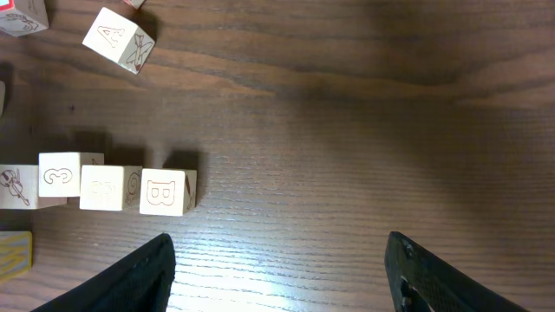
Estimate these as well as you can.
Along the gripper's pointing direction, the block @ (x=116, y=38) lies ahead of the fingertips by 14 cm.
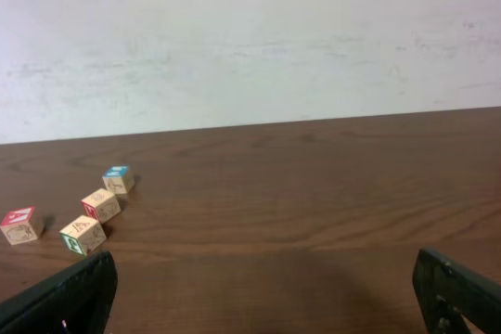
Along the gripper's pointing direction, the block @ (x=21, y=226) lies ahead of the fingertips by 21 cm.
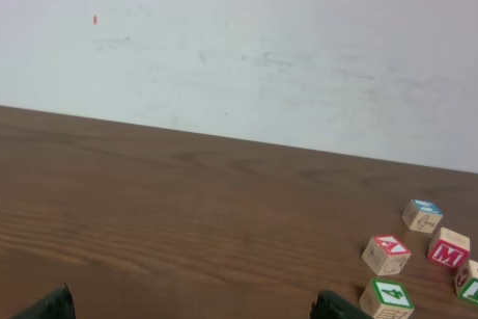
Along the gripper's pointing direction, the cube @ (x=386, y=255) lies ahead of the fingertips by 21 cm.
